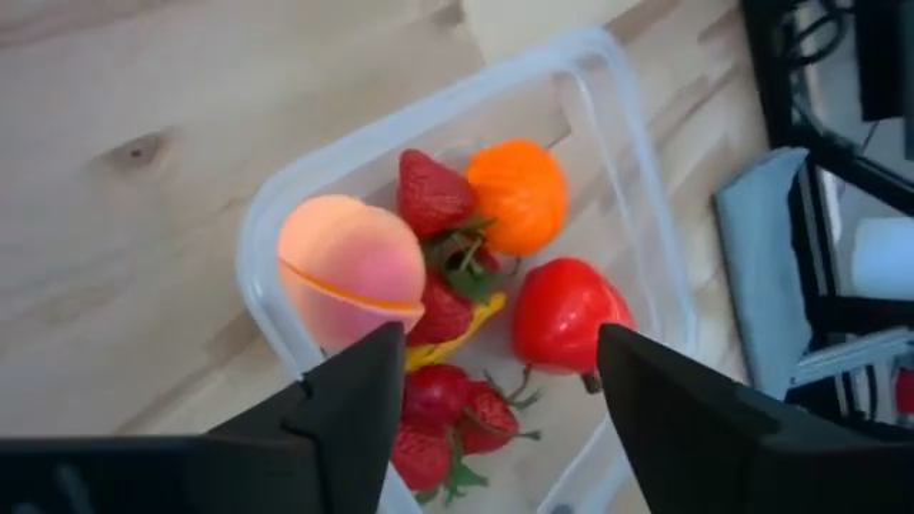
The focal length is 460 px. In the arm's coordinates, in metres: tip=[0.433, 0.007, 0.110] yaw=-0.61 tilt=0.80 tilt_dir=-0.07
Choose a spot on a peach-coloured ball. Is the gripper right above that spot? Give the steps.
Peach-coloured ball: at (352, 260)
Where the gripper would land: (325, 315)
Error right in the image ~ -0.014 m, ignoring height (the point only appears right of the landing spot because of the viewpoint)
Error up in the image ~ 0.021 m
Image right, in the arm's axes = (cos(yaw), sin(yaw)) = (cos(-0.61), sin(-0.61)) = (0.820, -0.573)
Image up, in the arm's axes = (-sin(yaw), cos(yaw)) = (0.573, 0.820)
Move = error right * image right + error up * image up = -0.014 * (0.820, -0.573) + 0.021 * (0.573, 0.820) = (0.001, 0.025) m
New position = tip + move = (0.433, 0.007) + (0.001, 0.025) = (0.434, 0.032) m
Length of the move = sqrt(0.001**2 + 0.025**2) = 0.025 m
Lined up (within 0.02 m)? 0.025 >= 0.02, so no
